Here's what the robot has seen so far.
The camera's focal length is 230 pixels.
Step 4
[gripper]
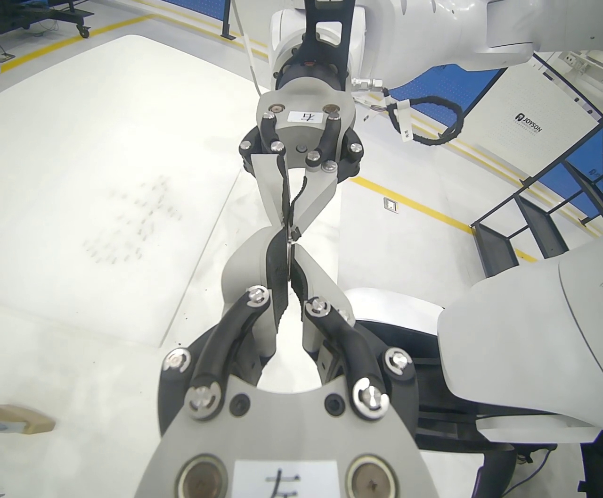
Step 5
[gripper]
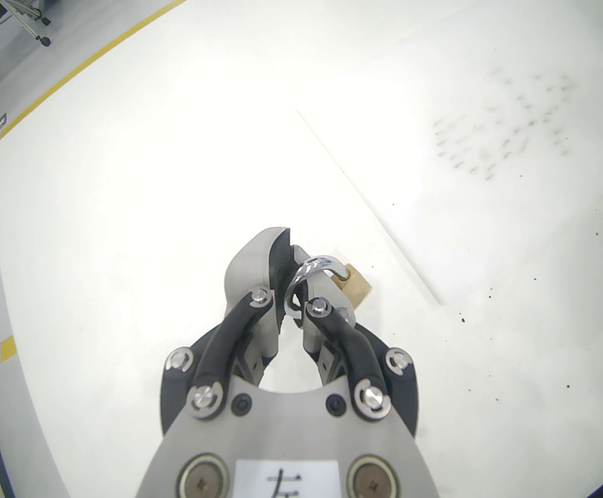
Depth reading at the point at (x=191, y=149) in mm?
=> About 202 mm
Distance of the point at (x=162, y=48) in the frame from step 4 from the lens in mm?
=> About 512 mm
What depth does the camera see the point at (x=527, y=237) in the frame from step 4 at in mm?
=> About 2414 mm
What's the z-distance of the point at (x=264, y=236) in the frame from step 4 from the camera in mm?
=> About 102 mm
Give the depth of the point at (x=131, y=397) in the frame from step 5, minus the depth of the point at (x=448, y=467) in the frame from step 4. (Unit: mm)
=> -370 mm
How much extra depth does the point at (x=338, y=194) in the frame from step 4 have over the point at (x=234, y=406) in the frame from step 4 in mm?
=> About 392 mm
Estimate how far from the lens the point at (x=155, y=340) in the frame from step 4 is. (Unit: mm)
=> About 216 mm
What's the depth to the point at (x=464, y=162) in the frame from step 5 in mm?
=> About 165 mm
